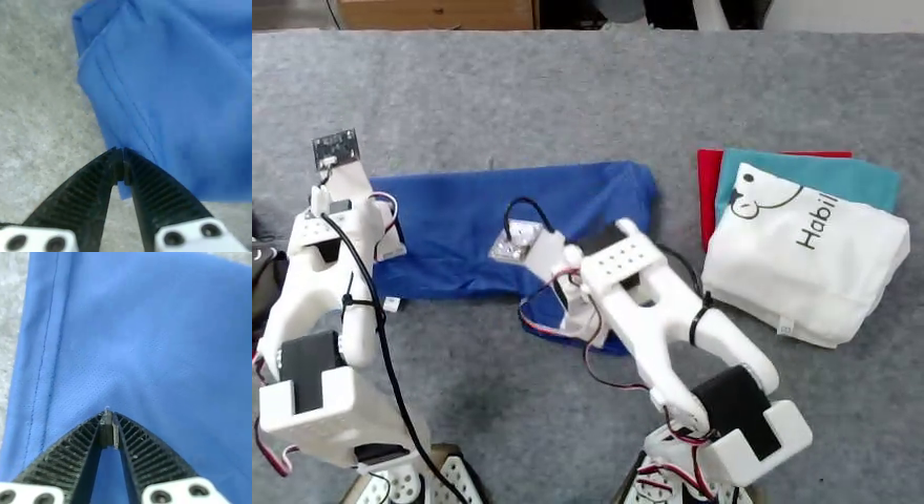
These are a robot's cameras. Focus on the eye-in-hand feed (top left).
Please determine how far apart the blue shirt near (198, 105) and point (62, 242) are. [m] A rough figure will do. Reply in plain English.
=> Around 0.09m, point to point.
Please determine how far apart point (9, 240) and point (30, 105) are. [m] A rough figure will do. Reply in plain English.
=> Around 0.08m, point to point.
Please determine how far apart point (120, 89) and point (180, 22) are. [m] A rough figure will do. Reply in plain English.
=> Around 0.04m, point to point.
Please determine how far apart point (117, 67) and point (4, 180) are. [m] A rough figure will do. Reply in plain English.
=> Around 0.11m, point to point.
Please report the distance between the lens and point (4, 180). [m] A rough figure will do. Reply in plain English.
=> 0.17m or so.
